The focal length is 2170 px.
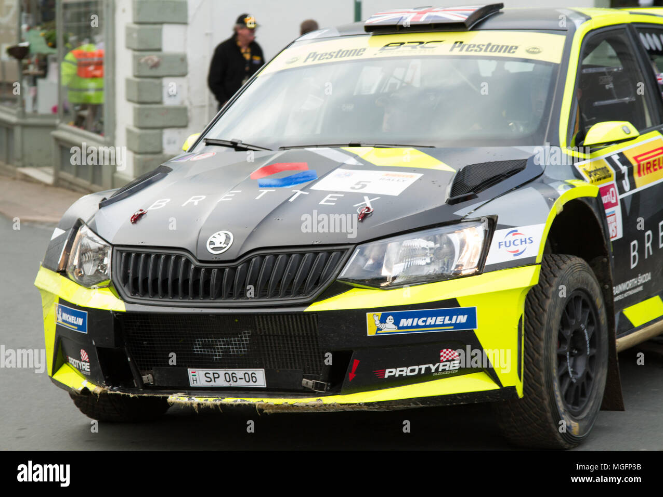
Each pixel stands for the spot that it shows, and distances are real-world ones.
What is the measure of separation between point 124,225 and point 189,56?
1855 centimetres

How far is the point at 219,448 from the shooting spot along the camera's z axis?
9.40 m

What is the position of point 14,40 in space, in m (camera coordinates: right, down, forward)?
(-5.17, -3.39, 35.43)

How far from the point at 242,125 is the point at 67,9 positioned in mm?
21055

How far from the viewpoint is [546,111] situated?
32.1ft

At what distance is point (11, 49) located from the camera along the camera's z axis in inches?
1379

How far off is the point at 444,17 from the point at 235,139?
1.23 meters

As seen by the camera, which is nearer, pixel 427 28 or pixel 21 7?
pixel 427 28

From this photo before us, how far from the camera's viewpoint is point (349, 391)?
797 centimetres

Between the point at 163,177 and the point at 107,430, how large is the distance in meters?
1.28

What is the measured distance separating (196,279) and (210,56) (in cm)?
1944

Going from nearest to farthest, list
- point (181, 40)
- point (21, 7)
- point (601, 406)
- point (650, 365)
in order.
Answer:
point (601, 406) → point (650, 365) → point (181, 40) → point (21, 7)

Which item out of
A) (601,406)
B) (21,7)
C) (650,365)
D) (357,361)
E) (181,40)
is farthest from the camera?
(21,7)

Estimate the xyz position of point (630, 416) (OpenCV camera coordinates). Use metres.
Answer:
(1.41, 0.79, 10.24)

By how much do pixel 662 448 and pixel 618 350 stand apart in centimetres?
97

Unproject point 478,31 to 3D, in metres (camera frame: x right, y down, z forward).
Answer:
(0.73, -1.08, 10.82)

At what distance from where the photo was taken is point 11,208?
26808 millimetres

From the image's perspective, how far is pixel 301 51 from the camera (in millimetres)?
11797

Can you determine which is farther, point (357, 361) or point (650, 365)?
point (650, 365)

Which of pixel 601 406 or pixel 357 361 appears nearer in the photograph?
pixel 357 361

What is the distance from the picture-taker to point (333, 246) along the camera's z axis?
26.0 ft

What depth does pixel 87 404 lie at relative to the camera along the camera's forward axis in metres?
10.0

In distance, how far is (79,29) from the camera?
30684mm
